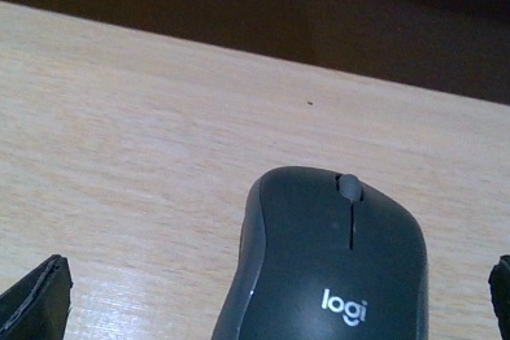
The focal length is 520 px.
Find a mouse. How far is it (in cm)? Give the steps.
Pixel: (326, 323)
Edge pixels: (223, 307), (427, 337)
Span in the image = √((427 − 223)² + (337 − 307)²) = 206 px
Physical span ≈ 5.3 cm
Depth = focal length × physical span / span in the image = 520 × 5.3 / 206 = 13.4 cm
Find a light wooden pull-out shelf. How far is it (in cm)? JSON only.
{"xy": [13, 129], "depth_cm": 18.8}
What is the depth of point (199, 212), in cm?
17.8
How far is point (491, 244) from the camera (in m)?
0.190
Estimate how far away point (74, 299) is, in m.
0.151
